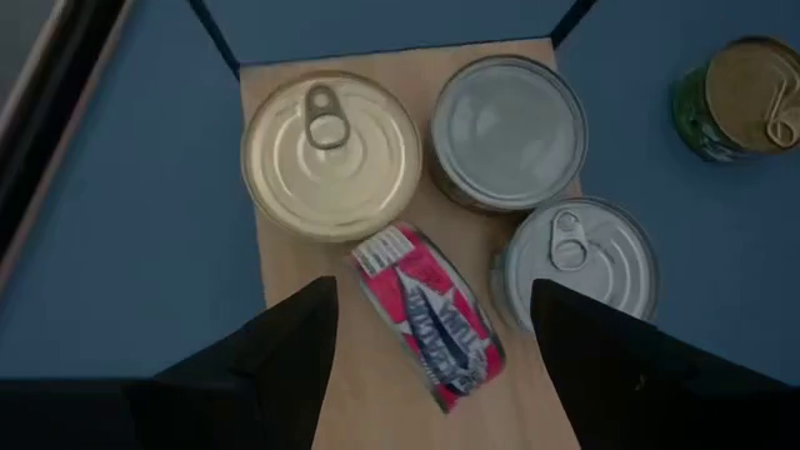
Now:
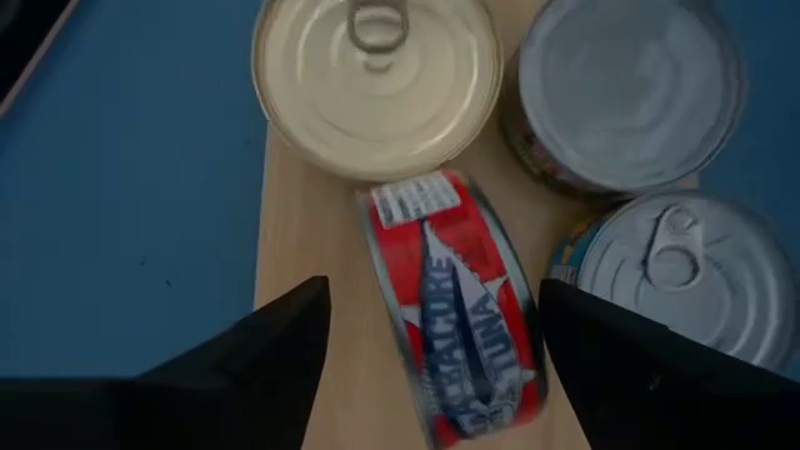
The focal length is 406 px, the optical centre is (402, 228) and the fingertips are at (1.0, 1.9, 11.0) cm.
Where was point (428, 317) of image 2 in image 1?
[414, 326]
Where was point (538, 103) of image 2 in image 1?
[452, 162]
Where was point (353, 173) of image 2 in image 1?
[332, 237]
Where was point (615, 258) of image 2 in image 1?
[529, 256]
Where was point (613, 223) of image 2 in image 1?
[522, 232]
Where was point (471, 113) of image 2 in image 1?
[406, 179]
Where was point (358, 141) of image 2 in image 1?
[331, 214]
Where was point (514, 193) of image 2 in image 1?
[450, 222]
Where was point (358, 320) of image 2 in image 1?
[356, 341]
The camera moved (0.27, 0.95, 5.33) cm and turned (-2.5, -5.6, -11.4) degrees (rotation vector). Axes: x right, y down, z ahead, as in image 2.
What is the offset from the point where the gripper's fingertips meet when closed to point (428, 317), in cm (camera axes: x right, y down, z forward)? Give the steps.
Same point in image 1: (414, 326)
Lens distortion: small
With the camera's turn undone = (414, 326) rotated by (2.5, 5.6, 11.4) degrees = (436, 312)
Disparity in x = 436 - 428 = 8 px, too small to triangulate
Depth ≈ 9.6 cm
Right of the camera = (x - centre x) * depth / focal length = (428 - 402) * 9.6 / 406 = 0.6 cm
Down from the camera = (y - centre y) * depth / focal length = (317 - 228) * 9.6 / 406 = 2.1 cm
Offset = (right, down, depth) - fingertips = (0.6, 2.1, 9.6) - (1.0, 1.9, 11.0) = (-0.4, 0.2, -1.4) cm
Is that point where the fingertips would close? yes
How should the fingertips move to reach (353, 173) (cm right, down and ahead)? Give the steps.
Same point in image 1: (332, 237)
Lens distortion: small
With the camera's turn undone = (332, 237) rotated by (2.5, 5.6, 11.4) degrees = (373, 209)
Disparity in y = 209 - 173 = 36 px
Pixels from centre = 209 - 228 = -19 px
Depth = (focal length * move down - pixels from centre * move ahead) / disparity = (406 * 0.95 - (-19) * 5.33) / 36 = (385.7 - (-101.27)) / 36 = 486.97 / 36 = 13.5 cm
Right of the camera = (x - centre x) * depth / focal length = (353 - 402) * 13.5 / 406 = -1.6 cm
Down from the camera = (y - centre y) * depth / focal length = (173 - 228) * 13.5 / 406 = -1.8 cm
Offset = (right, down, depth) - fingertips = (-1.6, -1.8, 13.5) - (1.0, 1.9, 11.0) = (-2.6, -3.7, 2.5) cm
Is that point where the fingertips would close? no
